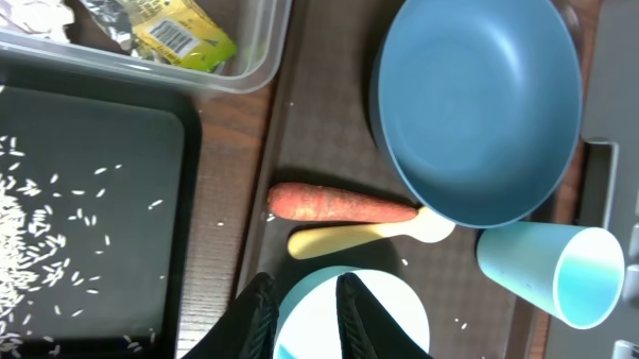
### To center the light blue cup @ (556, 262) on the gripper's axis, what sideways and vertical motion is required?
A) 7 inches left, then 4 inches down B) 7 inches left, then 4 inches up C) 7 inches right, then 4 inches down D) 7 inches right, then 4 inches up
C) 7 inches right, then 4 inches down

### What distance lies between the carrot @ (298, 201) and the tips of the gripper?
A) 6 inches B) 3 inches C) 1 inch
A) 6 inches

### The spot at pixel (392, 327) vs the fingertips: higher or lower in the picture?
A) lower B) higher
A) lower

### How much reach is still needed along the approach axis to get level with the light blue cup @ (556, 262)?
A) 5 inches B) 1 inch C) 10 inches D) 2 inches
A) 5 inches

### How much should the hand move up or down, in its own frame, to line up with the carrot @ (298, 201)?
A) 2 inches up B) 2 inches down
B) 2 inches down

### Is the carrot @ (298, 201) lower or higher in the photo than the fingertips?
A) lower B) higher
B) higher

